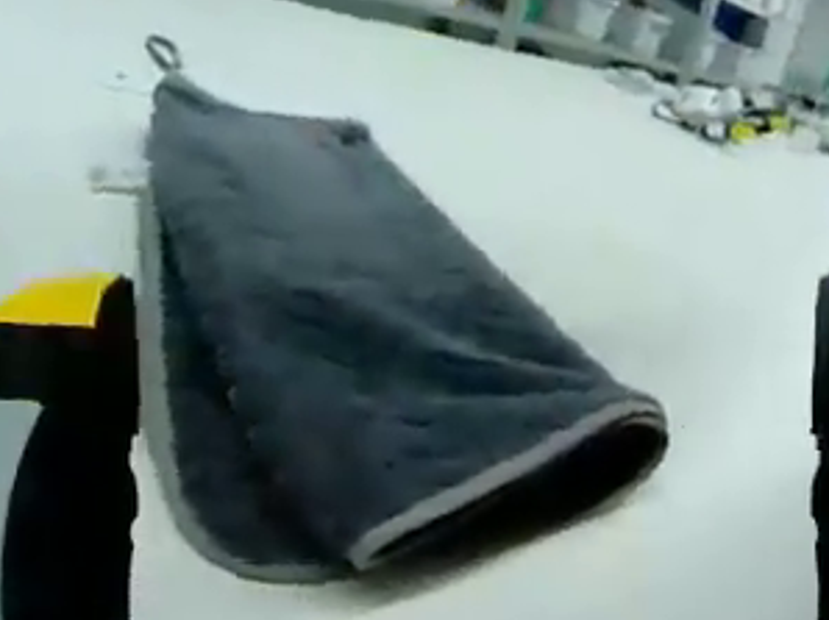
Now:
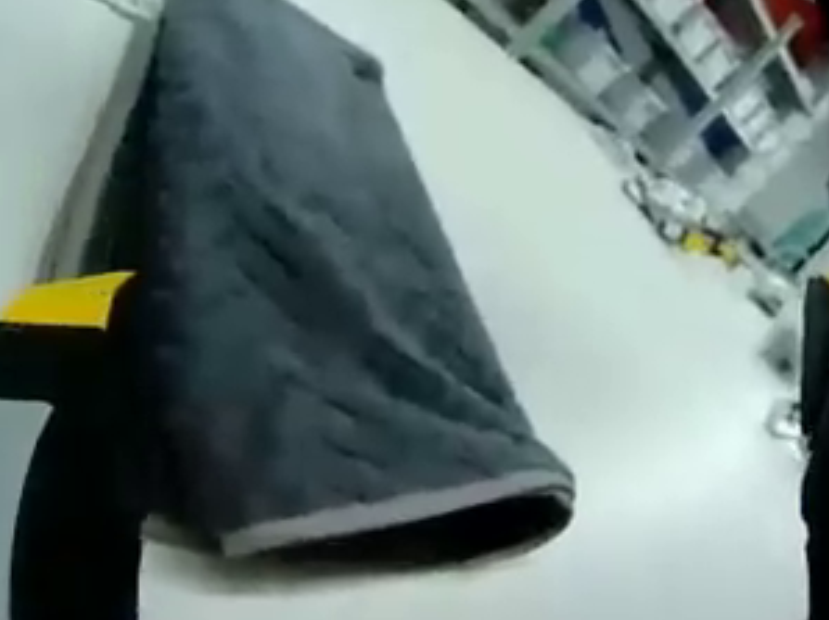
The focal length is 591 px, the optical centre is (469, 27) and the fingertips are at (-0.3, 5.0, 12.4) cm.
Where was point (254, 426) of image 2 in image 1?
[341, 460]
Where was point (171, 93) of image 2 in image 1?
[184, 238]
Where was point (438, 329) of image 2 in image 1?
[486, 325]
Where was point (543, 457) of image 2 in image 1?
[614, 393]
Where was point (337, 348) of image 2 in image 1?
[397, 375]
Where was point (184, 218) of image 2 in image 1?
[232, 327]
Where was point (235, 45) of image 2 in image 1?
[223, 173]
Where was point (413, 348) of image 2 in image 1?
[466, 349]
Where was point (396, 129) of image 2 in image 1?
[397, 173]
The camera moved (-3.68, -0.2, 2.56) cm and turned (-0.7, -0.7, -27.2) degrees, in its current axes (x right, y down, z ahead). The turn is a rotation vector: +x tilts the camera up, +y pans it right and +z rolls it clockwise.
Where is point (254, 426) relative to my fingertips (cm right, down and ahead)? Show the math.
Same point in image 1: (341, 460)
Lens distortion: too large to triangulate
Depth by eye ~ 11.1 cm
Right of the camera ~ -5.1 cm
Down from the camera ~ 9.6 cm
From the fingertips = (right, down, depth) - fingertips = (-5.1, 9.6, 11.1) - (-0.3, 5.0, 12.4) = (-4.8, 4.6, -1.3) cm
Between the fingers? no
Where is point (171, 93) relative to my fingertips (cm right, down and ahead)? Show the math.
Same point in image 1: (184, 238)
Lens distortion: too large to triangulate
Depth by eye ~ 20.6 cm
Right of the camera ~ -11.5 cm
Down from the camera ~ 2.5 cm
From the fingertips = (right, down, depth) - fingertips = (-11.5, 2.5, 20.6) - (-0.3, 5.0, 12.4) = (-11.2, -2.5, 8.2) cm
Between the fingers? no
